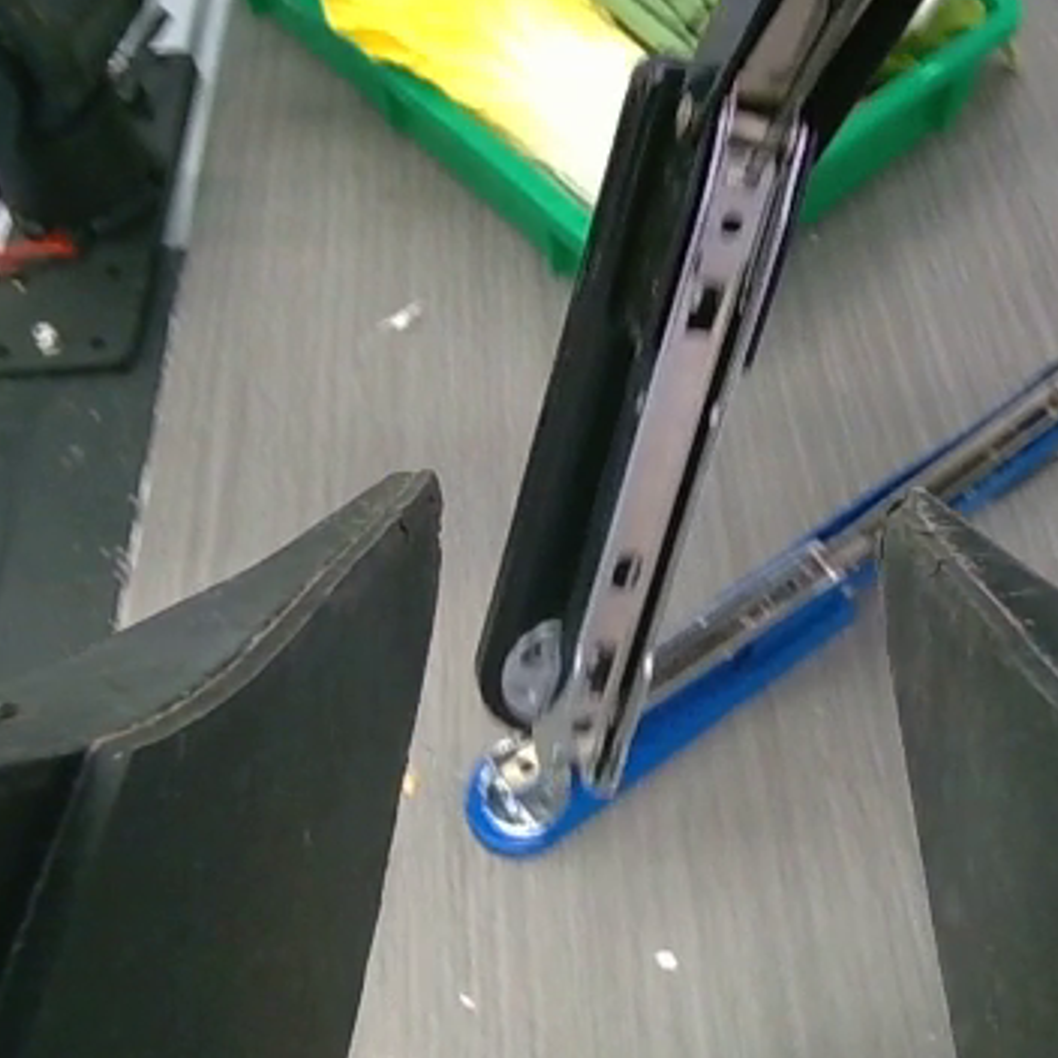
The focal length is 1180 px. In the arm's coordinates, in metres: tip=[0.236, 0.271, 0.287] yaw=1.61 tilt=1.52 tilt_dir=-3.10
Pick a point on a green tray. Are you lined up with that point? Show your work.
Green tray: pixel (924, 97)
Going straight down, the gripper lands at: (654, 944)
Offset right in the image ≈ 0.115 m
Offset up in the image ≈ 0.340 m
Image right, in the arm's axes = (cos(yaw), sin(yaw)) = (cos(1.61), sin(1.61)) = (-0.039, 0.999)
Image up, in the arm's axes = (-sin(yaw), cos(yaw)) = (-0.999, -0.039)
Move = offset right × image right + offset up × image up = 0.115 × (-0.039, 0.999) + 0.340 × (-0.999, -0.039) = (-0.344, 0.102) m
Target = tip + move = (0.236, 0.271) + (-0.344, 0.102) = (-0.108, 0.373) m
Length of the move = √((-0.344)² + 0.102²) = 0.359 m
Lined up (within 0.02 m)? 0.359 ≥ 0.02, so no
